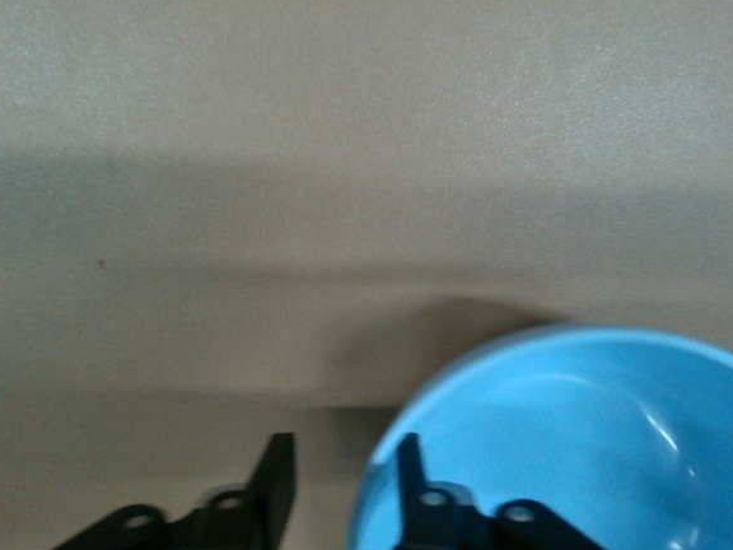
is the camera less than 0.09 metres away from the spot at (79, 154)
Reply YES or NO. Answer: NO
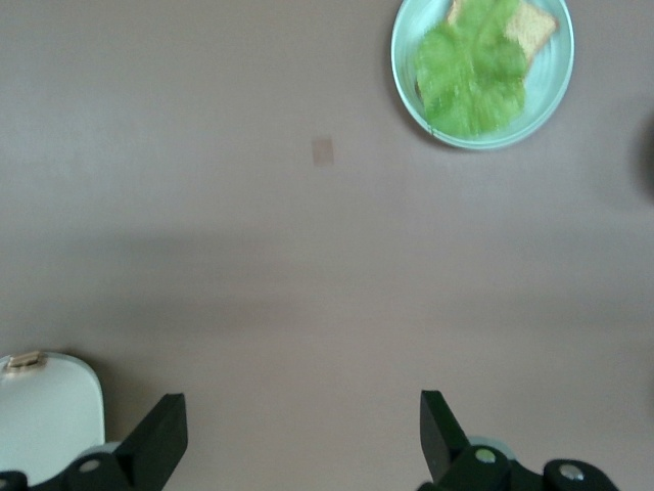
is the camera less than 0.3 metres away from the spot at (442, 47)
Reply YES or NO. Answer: NO
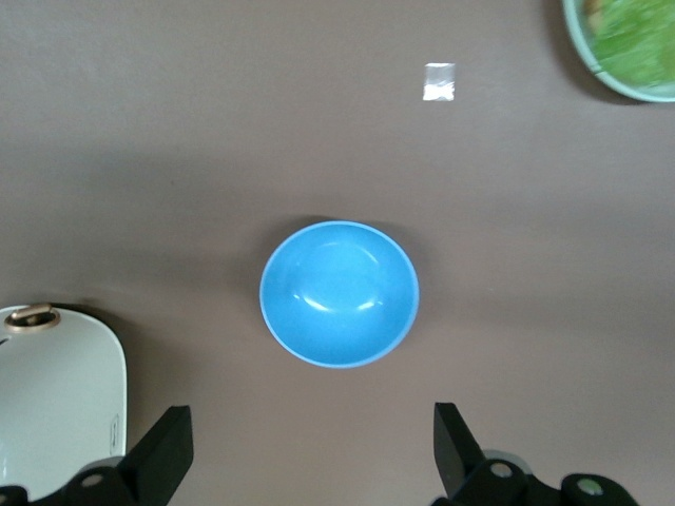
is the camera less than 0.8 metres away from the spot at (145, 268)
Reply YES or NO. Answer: YES
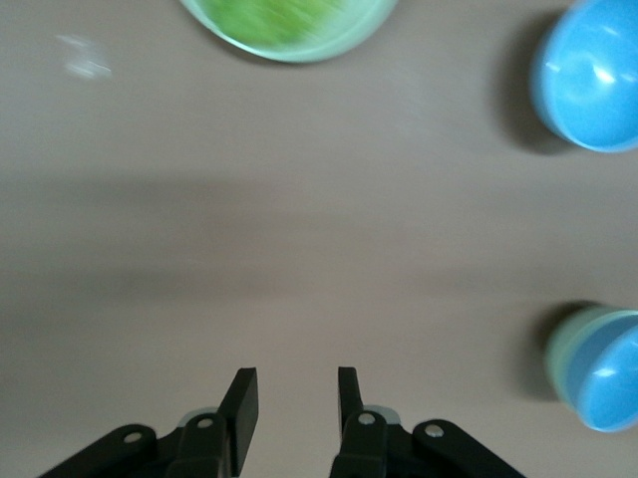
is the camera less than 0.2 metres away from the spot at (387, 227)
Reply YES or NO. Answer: NO
